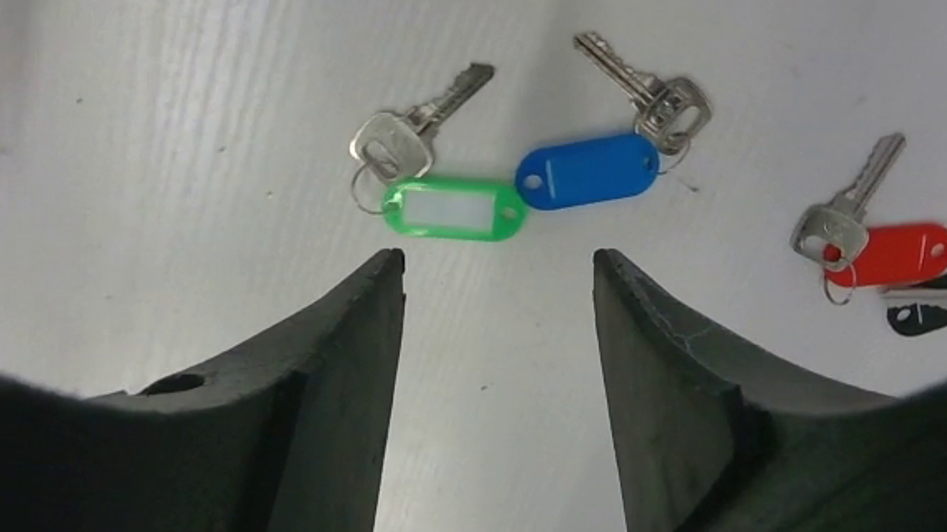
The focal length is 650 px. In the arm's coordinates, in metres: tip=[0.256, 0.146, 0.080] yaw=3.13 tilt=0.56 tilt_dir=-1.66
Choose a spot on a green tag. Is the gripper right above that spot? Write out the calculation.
Green tag: pixel (461, 209)
Where the gripper would land: (489, 169)
Error right in the picture: about -0.010 m
Error up in the picture: about -0.013 m
Picture right, in the arm's axes = (cos(yaw), sin(yaw)) = (cos(3.13), sin(3.13)) = (-1.000, 0.012)
Picture up, in the arm's axes = (-sin(yaw), cos(yaw)) = (-0.012, -1.000)
Move = error right * picture right + error up * picture up = -0.010 * (-1.000, 0.012) + (-0.013) * (-0.012, -1.000) = (0.010, 0.013) m
Goal = tip + move = (0.256, 0.146) + (0.010, 0.013) = (0.266, 0.159) m
Distance to move = sqrt(0.010^2 + 0.013^2) = 0.016 m
Lined up (within 0.02 m)? 0.016 < 0.02, so yes
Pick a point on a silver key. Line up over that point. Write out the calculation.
Silver key: pixel (667, 103)
Where the gripper would land: (489, 169)
Error right in the picture: about 0.059 m
Error up in the picture: about 0.023 m
Picture right, in the arm's axes = (cos(yaw), sin(yaw)) = (cos(3.13), sin(3.13)) = (-1.000, 0.012)
Picture up, in the arm's axes = (-sin(yaw), cos(yaw)) = (-0.012, -1.000)
Move = error right * picture right + error up * picture up = 0.059 * (-1.000, 0.012) + 0.023 * (-0.012, -1.000) = (-0.059, -0.022) m
Goal = tip + move = (0.256, 0.146) + (-0.059, -0.022) = (0.197, 0.124) m
Distance to move = sqrt((-0.059)^2 + (-0.022)^2) = 0.063 m
Lined up before the move (within 0.02 m)? 0.063 >= 0.02, so no
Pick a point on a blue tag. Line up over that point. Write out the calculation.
Blue tag: pixel (612, 168)
Where the gripper would land: (489, 169)
Error right in the picture: about 0.041 m
Error up in the picture: about 0.001 m
Picture right, in the arm's axes = (cos(yaw), sin(yaw)) = (cos(3.13), sin(3.13)) = (-1.000, 0.012)
Picture up, in the arm's axes = (-sin(yaw), cos(yaw)) = (-0.012, -1.000)
Move = error right * picture right + error up * picture up = 0.041 * (-1.000, 0.012) + 0.001 * (-0.012, -1.000) = (-0.041, -0.001) m
Goal = tip + move = (0.256, 0.146) + (-0.041, -0.001) = (0.215, 0.145) m
Distance to move = sqrt((-0.041)^2 + (-0.001)^2) = 0.041 m
Lined up before the move (within 0.02 m)? 0.041 >= 0.02, so no
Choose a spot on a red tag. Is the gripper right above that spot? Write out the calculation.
Red tag: pixel (903, 252)
Where the gripper would land: (489, 169)
Error right in the picture: about 0.149 m
Error up in the picture: about -0.032 m
Picture right, in the arm's axes = (cos(yaw), sin(yaw)) = (cos(3.13), sin(3.13)) = (-1.000, 0.012)
Picture up, in the arm's axes = (-sin(yaw), cos(yaw)) = (-0.012, -1.000)
Move = error right * picture right + error up * picture up = 0.149 * (-1.000, 0.012) + (-0.032) * (-0.012, -1.000) = (-0.149, 0.034) m
Goal = tip + move = (0.256, 0.146) + (-0.149, 0.034) = (0.107, 0.180) m
Distance to move = sqrt((-0.149)^2 + 0.034^2) = 0.153 m
Lined up (within 0.02 m)? 0.153 >= 0.02, so no
